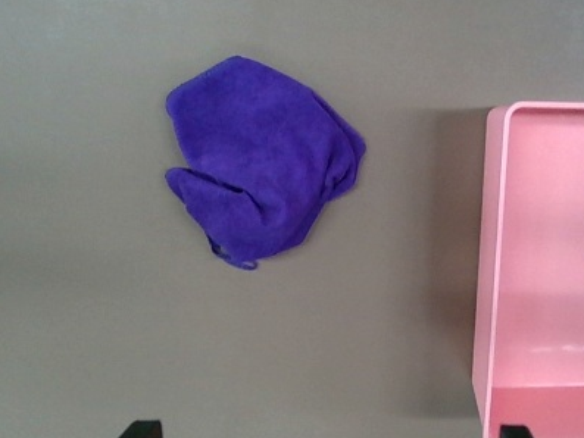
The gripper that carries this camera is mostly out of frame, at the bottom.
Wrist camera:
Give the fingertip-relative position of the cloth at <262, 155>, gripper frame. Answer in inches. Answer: Roughly 3.5 inches to the left, 3.3 inches up and 14.9 inches forward.
